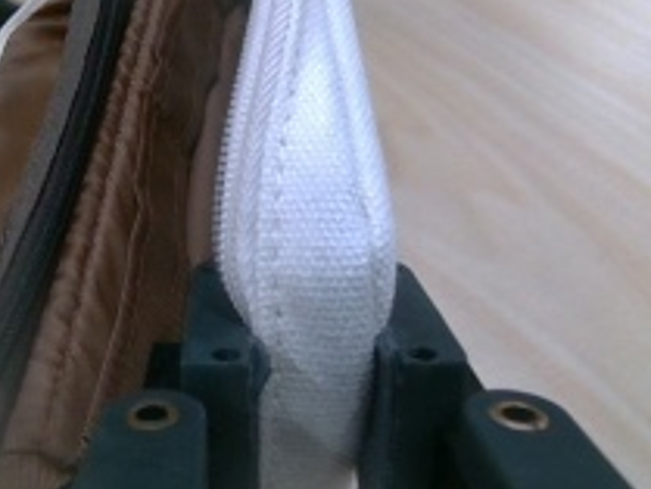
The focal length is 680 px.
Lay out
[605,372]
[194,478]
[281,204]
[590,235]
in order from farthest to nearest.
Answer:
1. [590,235]
2. [605,372]
3. [281,204]
4. [194,478]

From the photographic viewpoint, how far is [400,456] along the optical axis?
0.082 meters

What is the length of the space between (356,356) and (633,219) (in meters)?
0.149

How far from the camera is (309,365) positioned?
86 mm

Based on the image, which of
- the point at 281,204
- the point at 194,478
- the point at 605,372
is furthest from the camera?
the point at 605,372

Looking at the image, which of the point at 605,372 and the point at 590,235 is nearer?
the point at 605,372

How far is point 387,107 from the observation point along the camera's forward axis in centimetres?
24.3

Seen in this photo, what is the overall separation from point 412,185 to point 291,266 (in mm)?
139

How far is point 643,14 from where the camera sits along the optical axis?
0.271 m

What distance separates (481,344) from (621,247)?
53 millimetres

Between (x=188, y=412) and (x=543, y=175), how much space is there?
0.176 metres

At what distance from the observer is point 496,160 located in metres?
0.225

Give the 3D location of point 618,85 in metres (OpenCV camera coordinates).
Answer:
(0.098, -0.054, 0.246)

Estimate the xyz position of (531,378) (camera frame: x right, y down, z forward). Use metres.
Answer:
(0.051, 0.034, 0.177)

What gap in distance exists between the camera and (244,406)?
7.6 cm

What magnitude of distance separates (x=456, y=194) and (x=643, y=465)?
0.091 meters

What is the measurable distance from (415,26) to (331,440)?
0.215 meters

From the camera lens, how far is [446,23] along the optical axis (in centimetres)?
27.3

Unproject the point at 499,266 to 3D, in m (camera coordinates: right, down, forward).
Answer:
(0.048, 0.006, 0.199)

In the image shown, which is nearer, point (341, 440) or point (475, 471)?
point (475, 471)

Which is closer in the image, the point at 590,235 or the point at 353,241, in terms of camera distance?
the point at 353,241

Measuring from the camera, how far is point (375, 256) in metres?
0.089

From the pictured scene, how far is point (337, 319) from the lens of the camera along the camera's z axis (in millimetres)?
87
